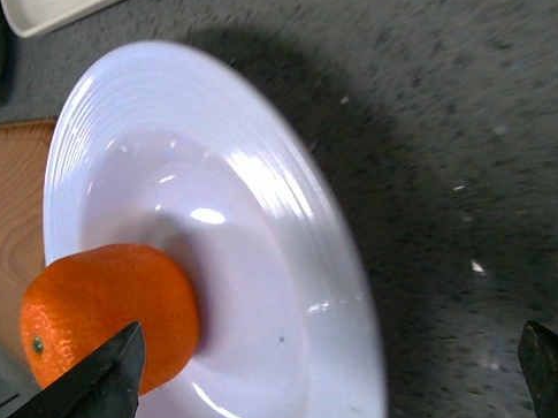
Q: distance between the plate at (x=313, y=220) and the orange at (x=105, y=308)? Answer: Roughly 9.9 centimetres.
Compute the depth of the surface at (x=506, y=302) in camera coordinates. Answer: Close to 12.7 centimetres.
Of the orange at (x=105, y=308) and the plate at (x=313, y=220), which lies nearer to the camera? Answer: The plate is closest.
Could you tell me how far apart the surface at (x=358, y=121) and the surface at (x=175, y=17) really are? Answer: Close to 11.1 centimetres.
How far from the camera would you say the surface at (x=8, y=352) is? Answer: Looks like 43.9 centimetres.
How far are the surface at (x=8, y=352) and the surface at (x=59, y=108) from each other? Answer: 26.7 centimetres
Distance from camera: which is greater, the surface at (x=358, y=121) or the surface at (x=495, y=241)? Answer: The surface at (x=358, y=121) is deeper.
